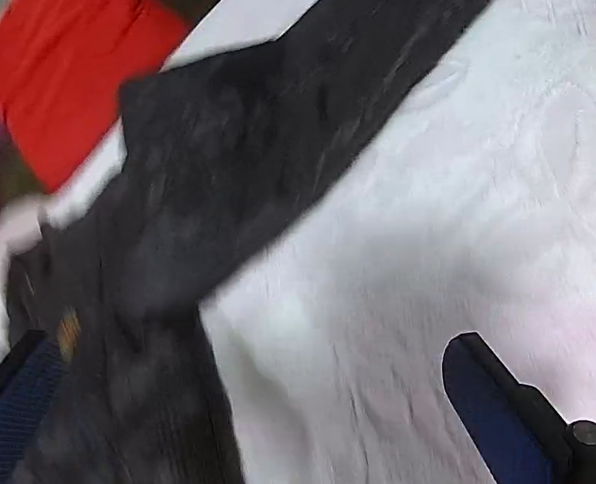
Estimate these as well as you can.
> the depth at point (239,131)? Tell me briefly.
0.290 m.
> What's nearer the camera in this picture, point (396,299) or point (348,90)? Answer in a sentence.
Point (396,299) is closest.
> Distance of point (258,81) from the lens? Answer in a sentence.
It's 0.310 m away.
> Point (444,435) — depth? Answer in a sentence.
It's 0.172 m away.
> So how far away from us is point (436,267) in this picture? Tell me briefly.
Estimated at 0.207 m.
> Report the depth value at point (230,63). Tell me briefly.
0.319 m, roughly.
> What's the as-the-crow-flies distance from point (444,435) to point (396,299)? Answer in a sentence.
I get 0.070 m.
